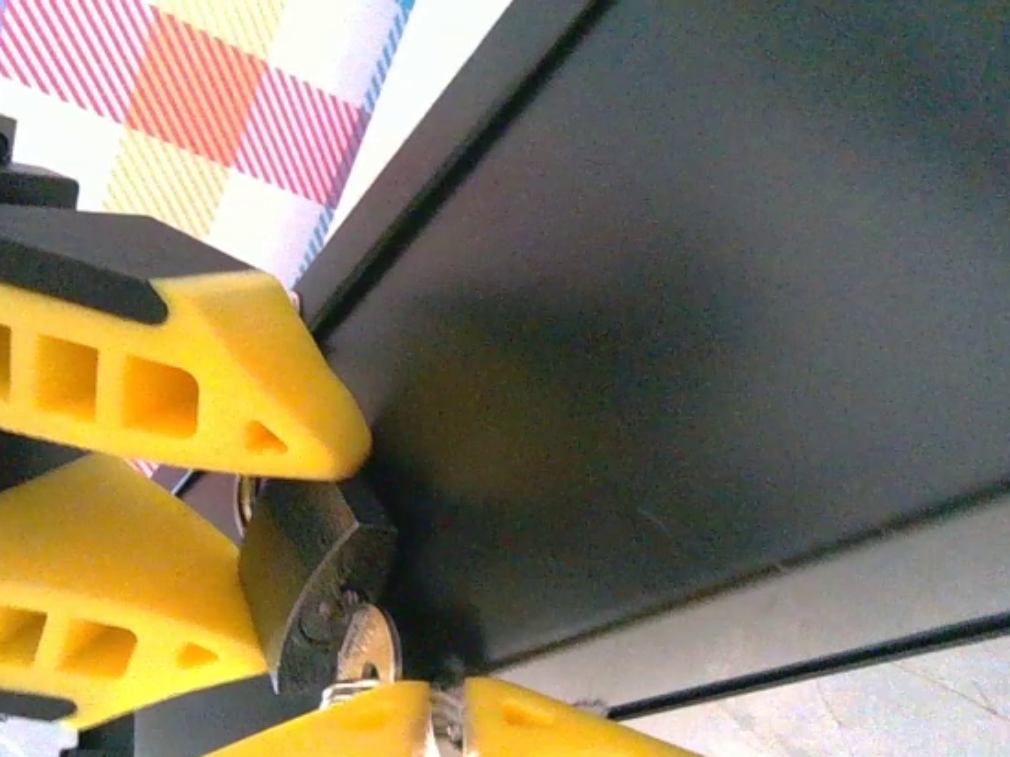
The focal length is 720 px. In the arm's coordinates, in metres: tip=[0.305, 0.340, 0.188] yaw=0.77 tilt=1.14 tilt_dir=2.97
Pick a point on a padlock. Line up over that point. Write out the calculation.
Padlock: at (311, 566)
Where the gripper would land: (955, 714)
Gap right in the picture ≈ -0.012 m
Gap up in the picture ≈ 0.020 m
Picture right, in the arm's axes = (cos(yaw), sin(yaw)) = (cos(0.77), sin(0.77)) = (0.718, 0.696)
Picture up, in the arm's axes = (-sin(yaw), cos(yaw)) = (-0.696, 0.718)
Move = gap right * picture right + gap up * picture up = -0.012 * (0.718, 0.696) + 0.020 * (-0.696, 0.718) = (-0.023, 0.006) m
Target = tip + move = (0.305, 0.340) + (-0.023, 0.006) = (0.282, 0.346) m
Distance to move = sqrt((-0.023)^2 + 0.006^2) = 0.024 m
Already lined up (within 0.02 m)? 0.024 >= 0.02, so no
